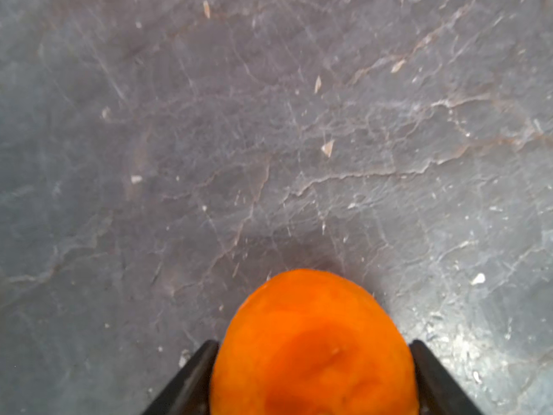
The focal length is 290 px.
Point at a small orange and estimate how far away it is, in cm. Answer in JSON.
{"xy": [340, 385], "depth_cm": 6.7}
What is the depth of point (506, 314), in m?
0.11
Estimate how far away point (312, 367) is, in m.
0.07
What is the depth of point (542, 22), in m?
0.12
